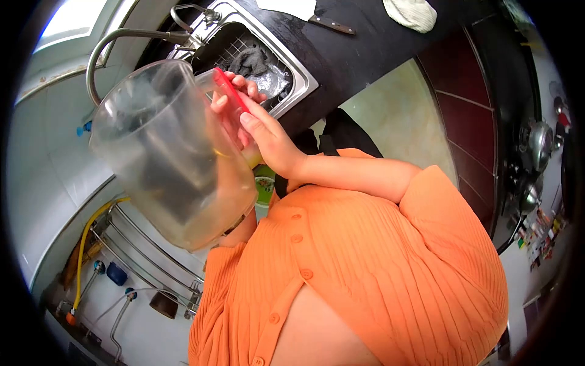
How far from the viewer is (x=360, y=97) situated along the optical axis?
1.151 meters

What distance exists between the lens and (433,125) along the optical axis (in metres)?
1.176

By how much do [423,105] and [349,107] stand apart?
24.73 inches

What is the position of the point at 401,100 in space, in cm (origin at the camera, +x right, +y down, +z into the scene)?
(79.2, -55.0, 110.8)

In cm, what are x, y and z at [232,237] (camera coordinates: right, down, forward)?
(-11.5, 12.0, 33.7)

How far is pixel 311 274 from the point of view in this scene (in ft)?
0.574

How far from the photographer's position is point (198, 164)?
20.20 inches

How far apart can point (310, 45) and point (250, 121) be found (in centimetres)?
33.0

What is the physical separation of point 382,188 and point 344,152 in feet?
0.529

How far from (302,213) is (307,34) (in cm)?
44.2

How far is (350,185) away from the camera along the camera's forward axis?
275 mm

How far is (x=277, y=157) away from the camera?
0.250 metres

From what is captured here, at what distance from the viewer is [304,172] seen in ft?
0.885

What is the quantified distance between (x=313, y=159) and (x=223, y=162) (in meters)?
0.138

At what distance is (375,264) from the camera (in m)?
0.154

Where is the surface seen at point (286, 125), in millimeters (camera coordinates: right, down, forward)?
(-14, -145, 520)

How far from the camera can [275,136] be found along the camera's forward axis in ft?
0.808
